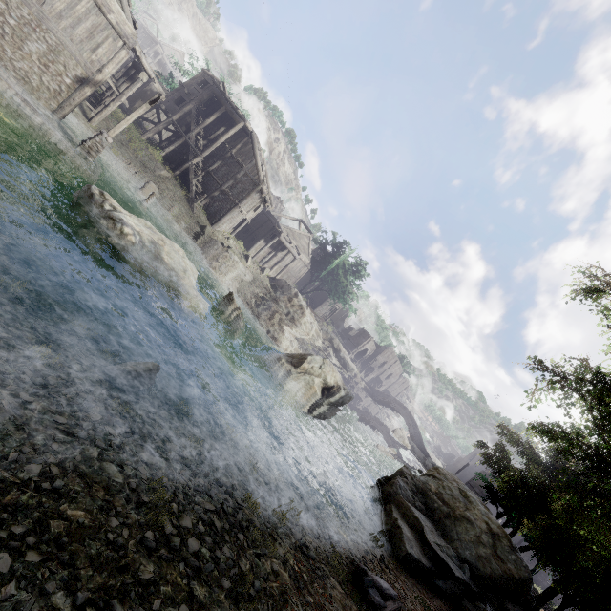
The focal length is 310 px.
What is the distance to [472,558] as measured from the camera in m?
12.8

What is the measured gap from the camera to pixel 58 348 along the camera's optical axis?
19.4 feet

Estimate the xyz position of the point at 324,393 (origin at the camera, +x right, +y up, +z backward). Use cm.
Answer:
(119, -566, -1958)

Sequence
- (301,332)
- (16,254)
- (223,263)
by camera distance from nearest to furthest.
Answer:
1. (16,254)
2. (223,263)
3. (301,332)

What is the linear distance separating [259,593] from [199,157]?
31938 mm

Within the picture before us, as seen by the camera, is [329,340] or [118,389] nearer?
[118,389]

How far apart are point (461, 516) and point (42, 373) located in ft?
57.9

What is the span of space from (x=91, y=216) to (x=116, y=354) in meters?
6.84

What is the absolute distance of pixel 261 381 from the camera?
17250 mm

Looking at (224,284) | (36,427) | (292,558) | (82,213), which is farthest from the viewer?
(224,284)

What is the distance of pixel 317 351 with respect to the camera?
4353 centimetres

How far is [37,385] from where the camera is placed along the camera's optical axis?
4727 mm

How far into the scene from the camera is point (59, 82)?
15273 millimetres

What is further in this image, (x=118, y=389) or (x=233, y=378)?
(x=233, y=378)

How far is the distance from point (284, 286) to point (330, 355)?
12.6 metres

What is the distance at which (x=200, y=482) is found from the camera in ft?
18.8

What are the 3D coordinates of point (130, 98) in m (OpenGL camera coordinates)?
(-22.36, 26.39, -39.00)

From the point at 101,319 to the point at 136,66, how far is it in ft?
76.5

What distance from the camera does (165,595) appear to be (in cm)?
342

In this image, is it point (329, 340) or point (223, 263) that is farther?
point (329, 340)

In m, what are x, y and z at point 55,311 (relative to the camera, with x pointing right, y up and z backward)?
(-5.68, -0.14, -6.95)

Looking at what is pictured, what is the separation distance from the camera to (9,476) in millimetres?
3271

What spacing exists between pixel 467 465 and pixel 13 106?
5947cm
